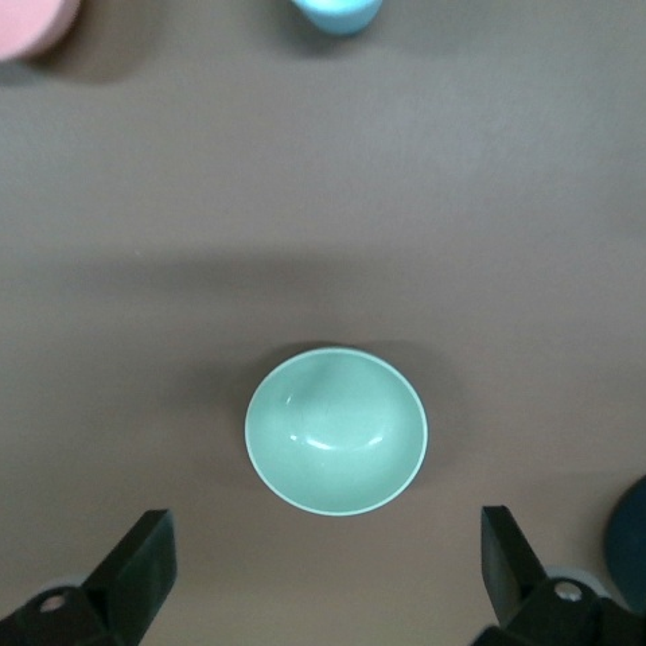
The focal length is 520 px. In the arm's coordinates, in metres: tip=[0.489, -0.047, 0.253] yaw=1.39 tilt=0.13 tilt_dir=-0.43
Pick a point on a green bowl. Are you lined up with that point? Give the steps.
Green bowl: pixel (335, 431)
Spot straight below the gripper: (357, 323)
Error right in the image ≈ -0.019 m
Error up in the image ≈ -0.091 m
Image right, in the arm's axes = (cos(yaw), sin(yaw)) = (cos(1.39), sin(1.39)) = (0.180, 0.984)
Image up, in the arm's axes = (-sin(yaw), cos(yaw)) = (-0.984, 0.180)
Move = error right * image right + error up * image up = -0.019 * (0.180, 0.984) + (-0.091) * (-0.984, 0.180) = (0.086, -0.035) m
New position = tip + move = (0.489, -0.047) + (0.086, -0.035) = (0.575, -0.082) m
Distance to move = sqrt(0.086^2 + (-0.035)^2) = 0.093 m
Lined up (within 0.02 m)? 0.093 >= 0.02, so no
